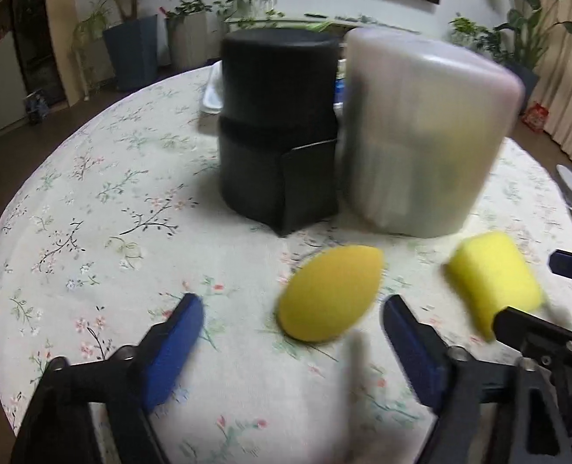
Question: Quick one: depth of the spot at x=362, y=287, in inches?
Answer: 4.3 in

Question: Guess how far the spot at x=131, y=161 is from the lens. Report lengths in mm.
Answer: 220 mm

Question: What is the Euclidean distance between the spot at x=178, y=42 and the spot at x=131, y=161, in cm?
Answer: 166.8 cm

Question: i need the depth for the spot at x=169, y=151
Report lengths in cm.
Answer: 22.9 cm

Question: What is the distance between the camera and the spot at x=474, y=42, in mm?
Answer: 1386 mm

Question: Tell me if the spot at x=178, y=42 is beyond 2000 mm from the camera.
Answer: Nope

